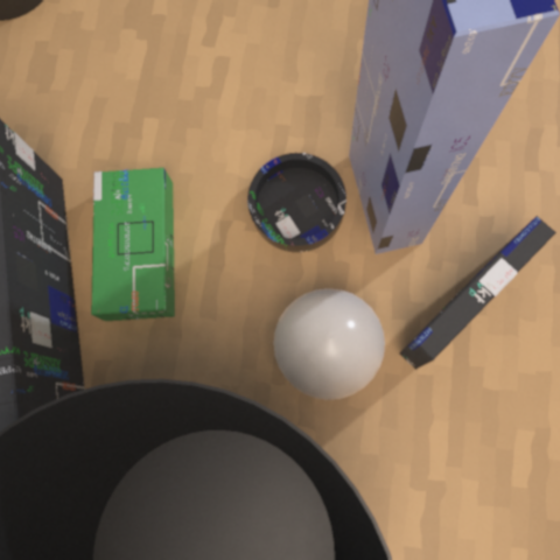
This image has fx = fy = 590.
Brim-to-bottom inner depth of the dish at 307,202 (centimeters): 1.2
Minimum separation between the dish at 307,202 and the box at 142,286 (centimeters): 4.6
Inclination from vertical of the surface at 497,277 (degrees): 90
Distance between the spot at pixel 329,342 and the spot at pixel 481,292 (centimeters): 7.8
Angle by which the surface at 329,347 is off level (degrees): 10
